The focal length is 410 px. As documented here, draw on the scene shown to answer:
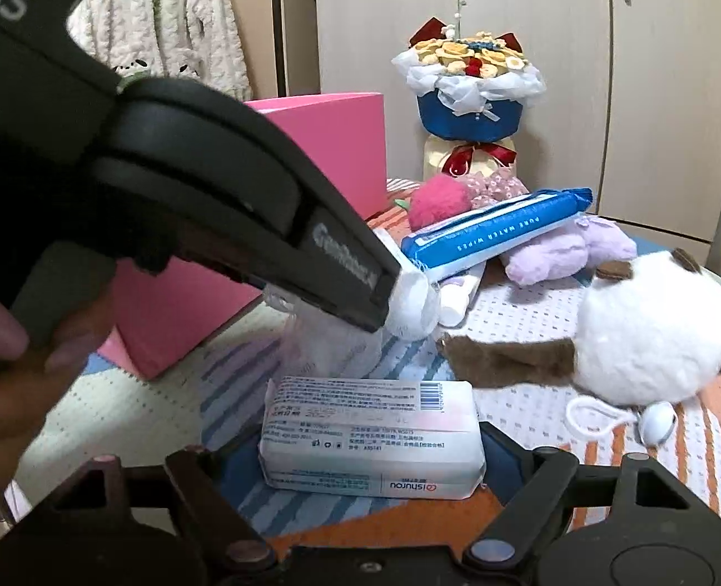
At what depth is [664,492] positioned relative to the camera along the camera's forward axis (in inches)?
2.43

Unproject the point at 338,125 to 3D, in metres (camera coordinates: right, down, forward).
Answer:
(-0.016, -0.125, 0.293)

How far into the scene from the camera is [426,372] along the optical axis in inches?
7.71

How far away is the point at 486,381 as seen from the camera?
0.184 metres

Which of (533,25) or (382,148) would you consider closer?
(382,148)

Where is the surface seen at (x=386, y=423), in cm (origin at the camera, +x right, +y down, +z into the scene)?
(0.8, 4.1, 12.6)

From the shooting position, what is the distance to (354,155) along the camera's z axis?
323 millimetres

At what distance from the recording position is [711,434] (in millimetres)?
139

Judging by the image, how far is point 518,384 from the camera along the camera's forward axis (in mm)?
184

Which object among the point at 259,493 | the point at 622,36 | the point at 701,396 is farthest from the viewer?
the point at 622,36

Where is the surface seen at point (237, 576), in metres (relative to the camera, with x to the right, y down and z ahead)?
(-0.018, 0.040, 0.047)

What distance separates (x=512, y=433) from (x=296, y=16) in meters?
1.303

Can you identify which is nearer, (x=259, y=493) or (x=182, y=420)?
(x=259, y=493)

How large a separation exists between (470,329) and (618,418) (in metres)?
0.096

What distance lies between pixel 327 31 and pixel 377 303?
103.6 centimetres

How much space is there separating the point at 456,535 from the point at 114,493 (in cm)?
10.7

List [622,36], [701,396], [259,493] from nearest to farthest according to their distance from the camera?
[259,493]
[701,396]
[622,36]

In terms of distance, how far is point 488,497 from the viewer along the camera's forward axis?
127 mm

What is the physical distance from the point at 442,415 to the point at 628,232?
0.998 meters

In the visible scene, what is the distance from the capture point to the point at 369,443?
0.121 meters

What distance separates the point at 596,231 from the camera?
0.240m

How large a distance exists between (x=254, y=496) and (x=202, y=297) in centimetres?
11.8

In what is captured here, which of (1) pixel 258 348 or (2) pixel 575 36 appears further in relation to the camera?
(2) pixel 575 36
